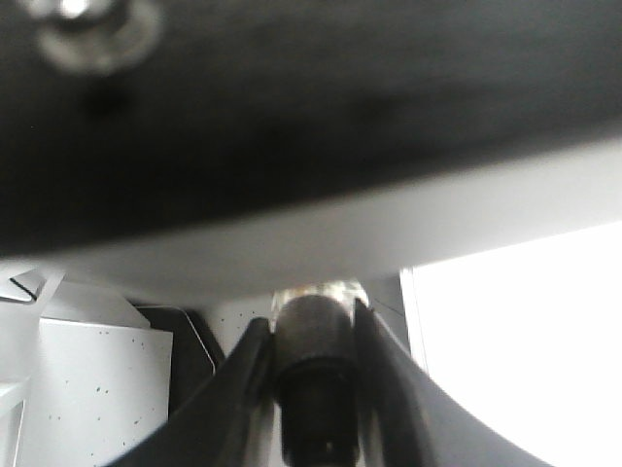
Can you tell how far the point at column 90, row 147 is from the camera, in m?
It's about 0.128 metres away.
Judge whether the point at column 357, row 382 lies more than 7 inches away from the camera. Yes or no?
No.
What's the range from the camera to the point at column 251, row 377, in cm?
I'd say 8.2 centimetres.
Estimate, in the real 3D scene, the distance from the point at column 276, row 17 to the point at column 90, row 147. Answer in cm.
My estimate is 5.9 centimetres.
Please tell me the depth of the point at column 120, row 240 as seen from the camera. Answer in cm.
Maybe 14.2 centimetres.
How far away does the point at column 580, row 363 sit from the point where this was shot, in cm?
34.4 centimetres, roughly.
